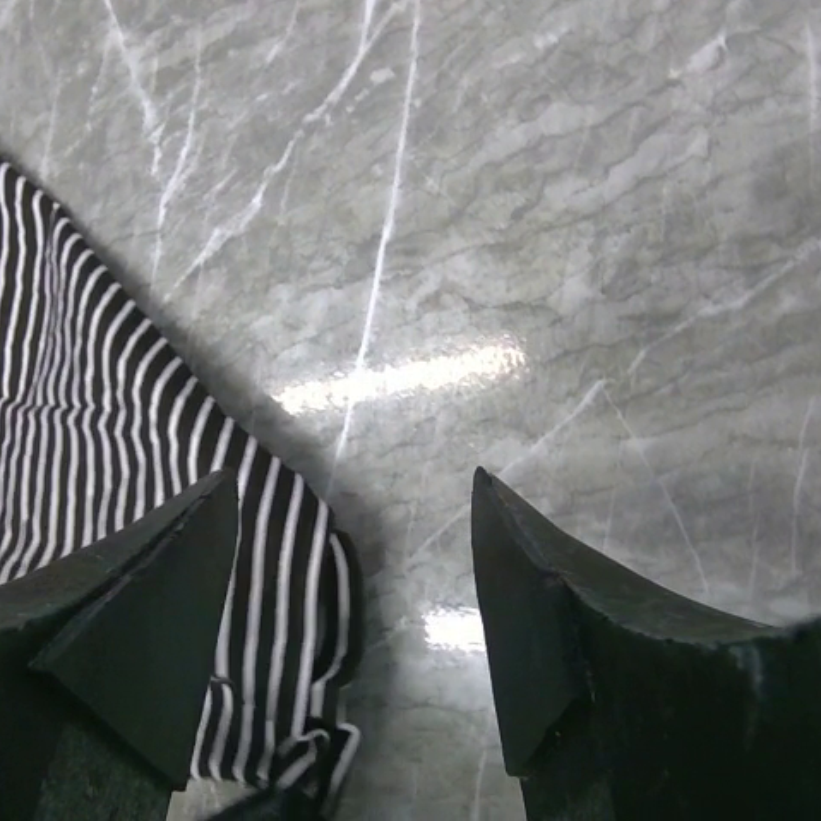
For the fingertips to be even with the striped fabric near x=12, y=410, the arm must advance 11.5 cm.
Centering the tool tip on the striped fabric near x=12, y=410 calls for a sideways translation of 16.4 cm left.
